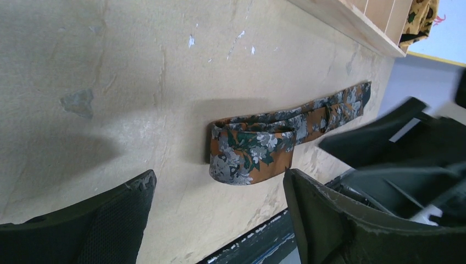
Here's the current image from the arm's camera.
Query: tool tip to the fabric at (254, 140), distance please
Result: Around 48 millimeters, I'd say.
